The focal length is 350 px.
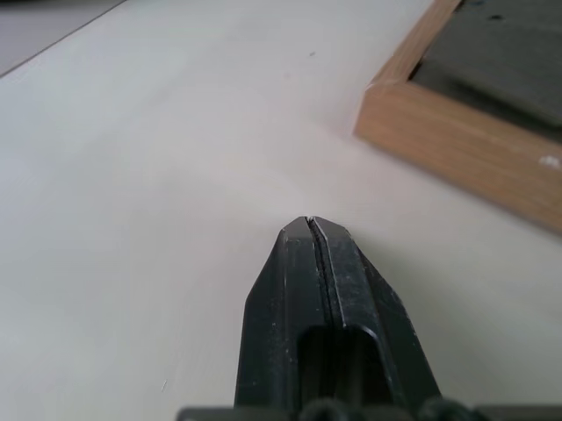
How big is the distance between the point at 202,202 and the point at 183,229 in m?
0.011

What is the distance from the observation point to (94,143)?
12.5 centimetres

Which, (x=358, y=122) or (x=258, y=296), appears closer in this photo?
(x=258, y=296)

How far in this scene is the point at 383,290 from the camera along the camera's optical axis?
67 millimetres

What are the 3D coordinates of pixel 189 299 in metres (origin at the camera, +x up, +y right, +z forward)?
(-0.024, -0.025, 0.093)

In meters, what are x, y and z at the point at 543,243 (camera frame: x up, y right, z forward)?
(-0.010, 0.081, 0.106)

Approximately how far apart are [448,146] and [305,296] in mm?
71

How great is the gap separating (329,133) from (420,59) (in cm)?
3.8

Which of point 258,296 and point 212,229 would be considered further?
point 212,229

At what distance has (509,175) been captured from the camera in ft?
0.326

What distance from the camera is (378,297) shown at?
0.212 ft

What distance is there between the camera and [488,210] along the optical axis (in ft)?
0.363

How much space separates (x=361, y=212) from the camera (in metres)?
0.110

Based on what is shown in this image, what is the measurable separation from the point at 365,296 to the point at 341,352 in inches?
0.41

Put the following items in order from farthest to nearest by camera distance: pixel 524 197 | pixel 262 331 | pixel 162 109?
pixel 162 109
pixel 524 197
pixel 262 331

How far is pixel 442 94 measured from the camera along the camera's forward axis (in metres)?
0.102

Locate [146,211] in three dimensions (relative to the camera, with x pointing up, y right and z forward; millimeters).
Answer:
(0, -42, 109)

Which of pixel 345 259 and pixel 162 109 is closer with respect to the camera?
pixel 345 259

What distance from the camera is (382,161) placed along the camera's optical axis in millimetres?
121

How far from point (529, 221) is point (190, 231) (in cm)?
10.6

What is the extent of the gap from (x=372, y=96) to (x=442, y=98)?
0.020 metres

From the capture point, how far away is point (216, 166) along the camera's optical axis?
0.117m

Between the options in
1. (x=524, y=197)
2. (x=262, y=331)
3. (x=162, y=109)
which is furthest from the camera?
(x=162, y=109)
